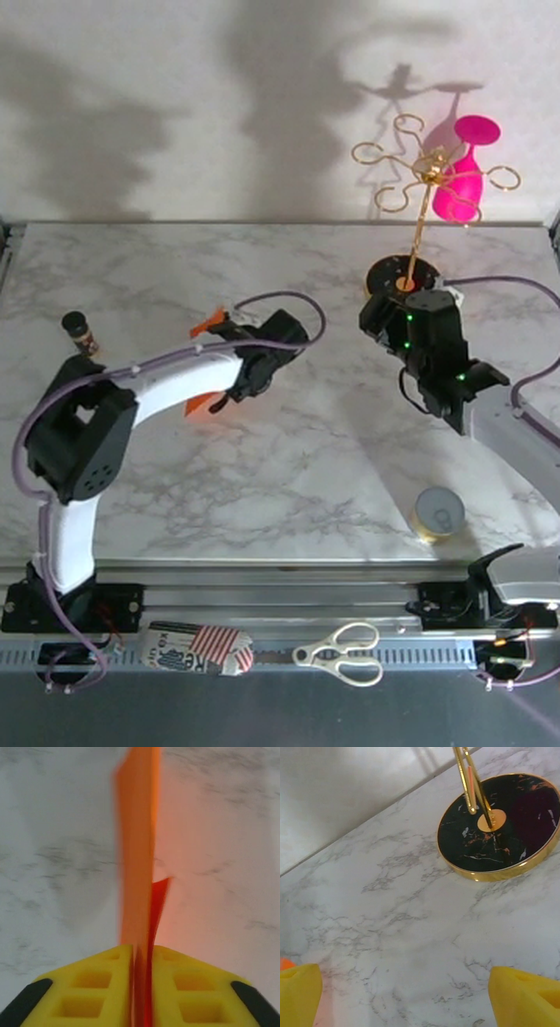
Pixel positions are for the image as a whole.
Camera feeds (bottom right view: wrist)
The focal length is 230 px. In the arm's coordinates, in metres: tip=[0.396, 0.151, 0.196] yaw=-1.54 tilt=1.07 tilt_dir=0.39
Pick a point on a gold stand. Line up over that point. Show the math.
Gold stand: pixel (501, 826)
Where the gripper would land: (504, 1005)
Error right in the image: about 0.043 m
Error up in the image: about 0.195 m
Image right, in the arm's axes = (cos(yaw), sin(yaw)) = (cos(-1.54), sin(-1.54)) = (0.031, -1.000)
Image up, in the arm's axes = (-sin(yaw), cos(yaw)) = (1.000, 0.031)
Move = error right * image right + error up * image up = 0.043 * (0.031, -1.000) + 0.195 * (1.000, 0.031) = (0.196, -0.037) m
Goal = tip + move = (0.396, 0.151) + (0.196, -0.037) = (0.592, 0.114) m
Distance to move = sqrt(0.196^2 + (-0.037)^2) = 0.199 m
Lined up already (within 0.02 m)? 0.199 >= 0.02, so no
